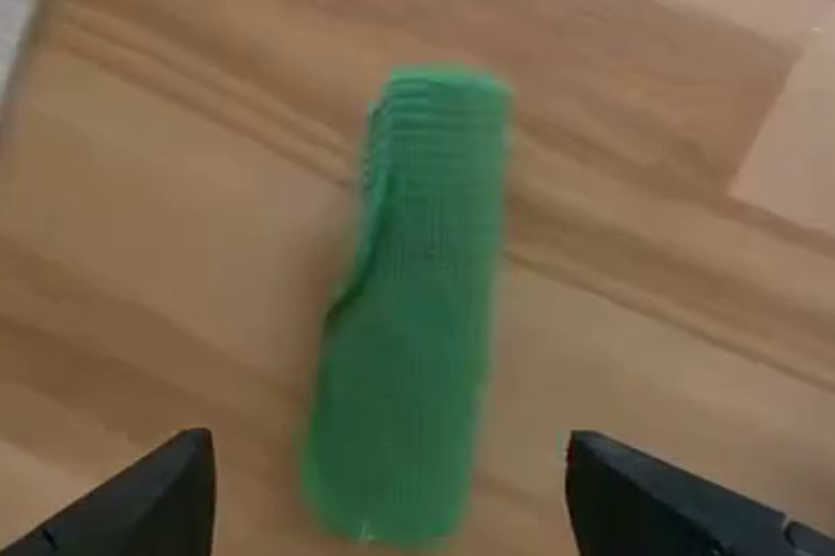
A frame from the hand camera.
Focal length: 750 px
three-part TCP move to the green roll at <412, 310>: 0.2 inches to the right; 0.2 inches up; 2.0 inches forward
